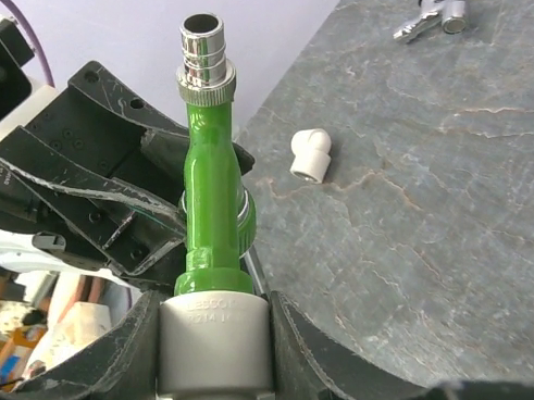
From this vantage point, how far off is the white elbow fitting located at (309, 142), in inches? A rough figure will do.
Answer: Approximately 18 in
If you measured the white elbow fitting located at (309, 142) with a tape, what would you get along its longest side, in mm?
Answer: Approximately 58 mm
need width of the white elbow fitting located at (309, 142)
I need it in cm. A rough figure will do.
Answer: Approximately 4 cm
